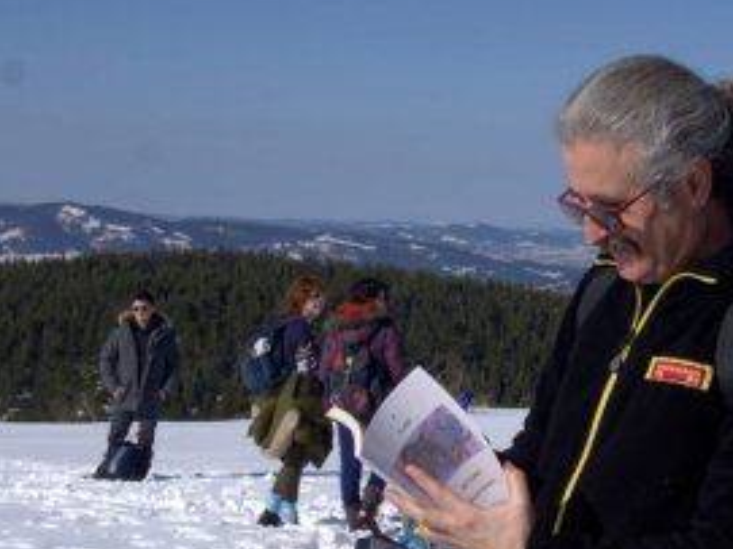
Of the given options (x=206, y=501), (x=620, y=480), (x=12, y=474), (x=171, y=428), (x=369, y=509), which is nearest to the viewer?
(x=620, y=480)

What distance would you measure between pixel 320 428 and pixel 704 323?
350 inches

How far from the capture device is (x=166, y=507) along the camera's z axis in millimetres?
12221

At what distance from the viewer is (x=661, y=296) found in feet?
7.19

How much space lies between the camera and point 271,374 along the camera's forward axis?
11171 millimetres

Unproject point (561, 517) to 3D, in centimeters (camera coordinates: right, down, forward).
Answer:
(28, 36, 220)

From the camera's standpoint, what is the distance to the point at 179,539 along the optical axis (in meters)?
10.4

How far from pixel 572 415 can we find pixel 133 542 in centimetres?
836

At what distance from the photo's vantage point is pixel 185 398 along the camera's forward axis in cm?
7802

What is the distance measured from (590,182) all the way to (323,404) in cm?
892

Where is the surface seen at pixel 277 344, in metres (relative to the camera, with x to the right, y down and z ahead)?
(-0.63, 0.51, 11.16)

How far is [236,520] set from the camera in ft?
37.2

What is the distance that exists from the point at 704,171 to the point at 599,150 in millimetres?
161

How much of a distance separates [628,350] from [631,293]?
14 centimetres

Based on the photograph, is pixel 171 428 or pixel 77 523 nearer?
pixel 77 523

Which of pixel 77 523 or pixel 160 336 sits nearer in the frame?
pixel 77 523

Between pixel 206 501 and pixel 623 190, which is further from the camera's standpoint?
pixel 206 501

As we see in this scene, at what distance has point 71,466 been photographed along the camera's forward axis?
634 inches

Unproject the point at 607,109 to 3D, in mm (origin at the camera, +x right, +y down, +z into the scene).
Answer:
(354, -244, 2193)

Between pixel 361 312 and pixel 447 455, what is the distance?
7.93 m

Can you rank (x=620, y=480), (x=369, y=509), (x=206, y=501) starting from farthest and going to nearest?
(x=206, y=501) > (x=369, y=509) > (x=620, y=480)

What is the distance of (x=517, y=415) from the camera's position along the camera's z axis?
23.6 m

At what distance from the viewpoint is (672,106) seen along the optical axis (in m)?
2.17
